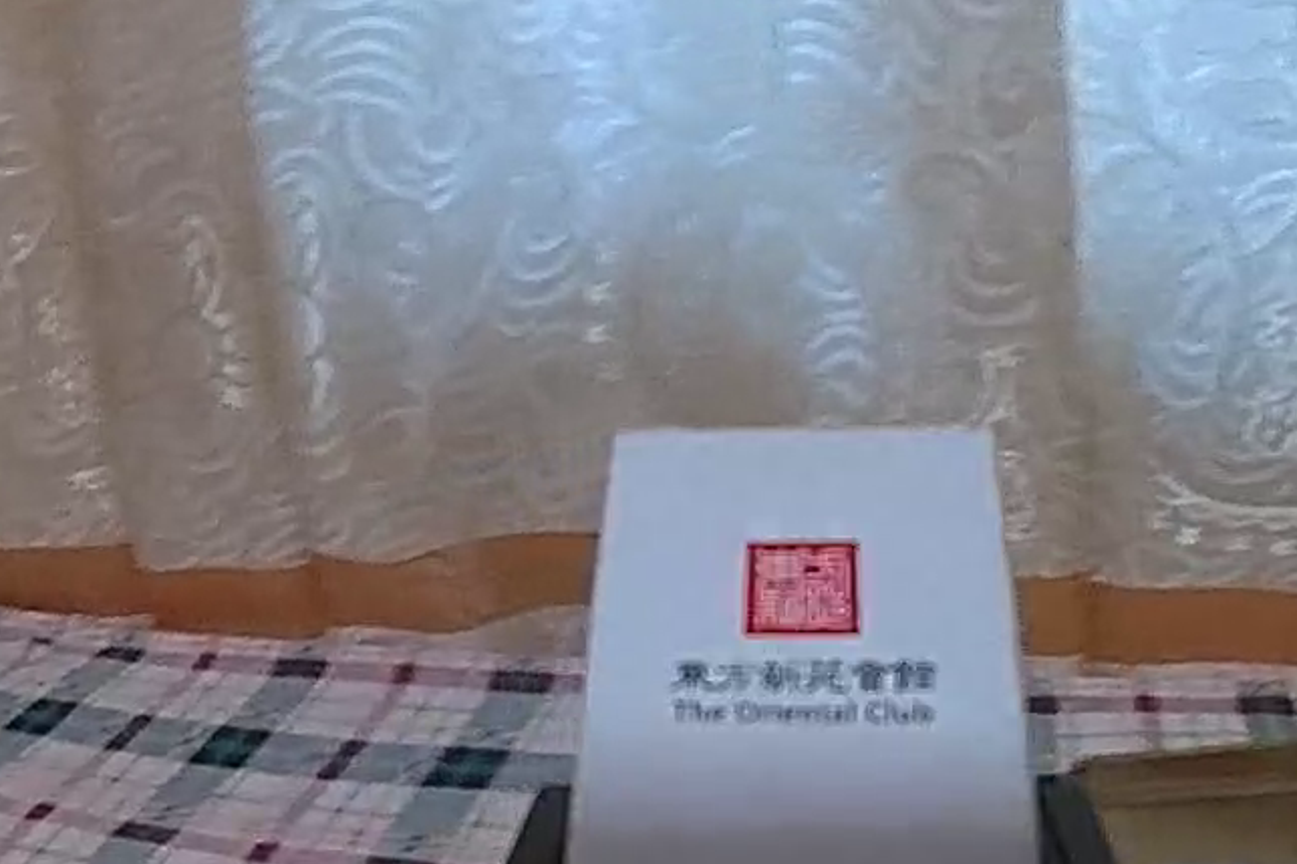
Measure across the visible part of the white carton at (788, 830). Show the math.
Physical span ≈ 4.0 cm
Edges: (570, 830), (1036, 830)
Span in pixels = 1036 - 570 = 466 px
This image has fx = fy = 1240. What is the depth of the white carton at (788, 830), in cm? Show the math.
Distance = focal length * physical span / span in pixels = 1240 * 4.0 / 466 = 10.6 cm
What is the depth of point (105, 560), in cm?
44.6
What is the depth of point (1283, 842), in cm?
28.8
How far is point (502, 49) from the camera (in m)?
0.388
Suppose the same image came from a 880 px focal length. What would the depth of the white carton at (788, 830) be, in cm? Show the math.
Distance = focal length * physical span / span in pixels = 880 * 4.0 / 466 = 7.6 cm
